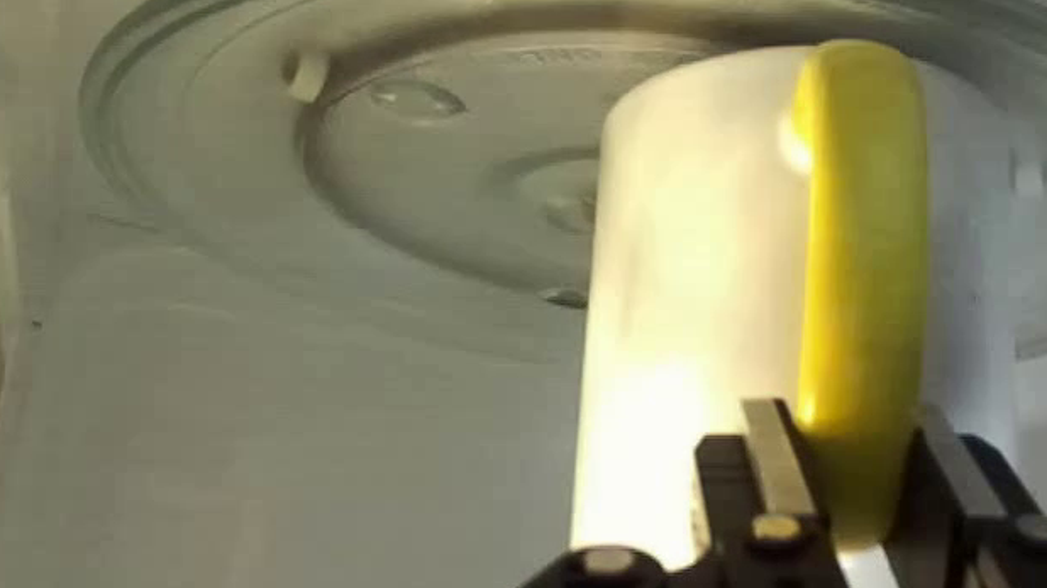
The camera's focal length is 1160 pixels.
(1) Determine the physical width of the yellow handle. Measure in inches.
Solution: Probably around 0.6 inches.
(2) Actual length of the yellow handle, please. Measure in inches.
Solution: Somewhere around 2.8 inches.
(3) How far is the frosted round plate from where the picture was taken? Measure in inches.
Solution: Somewhere near 10.0 inches.
